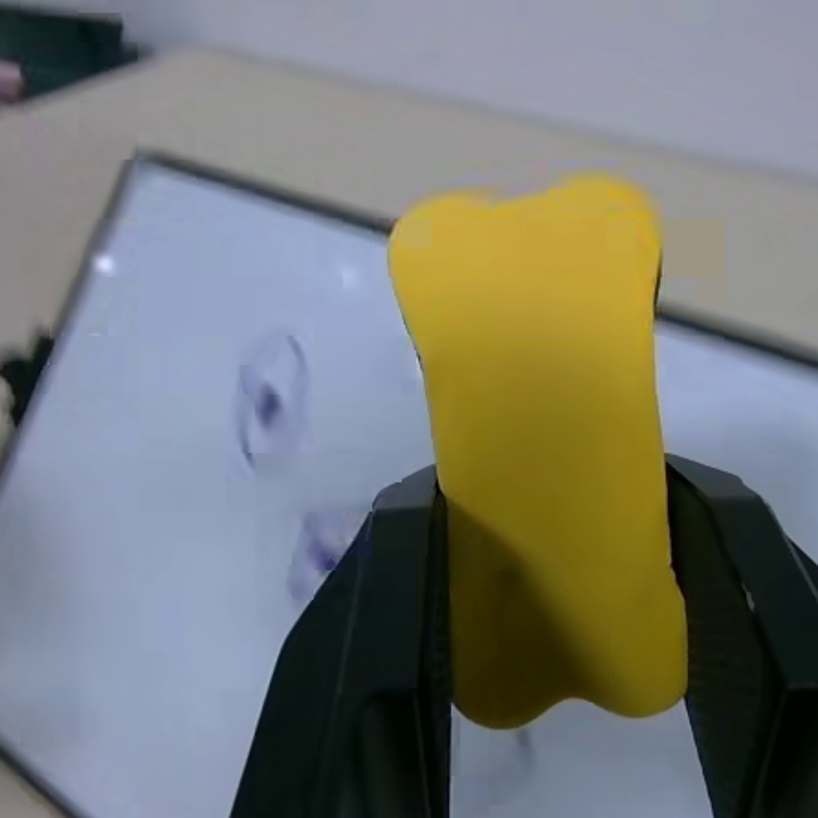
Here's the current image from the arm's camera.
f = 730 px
measured depth of the small yellow block eraser = 3.2 inches
longest extent of the small yellow block eraser = 2.4 inches
width of the small yellow block eraser in scene = 1.0 inches
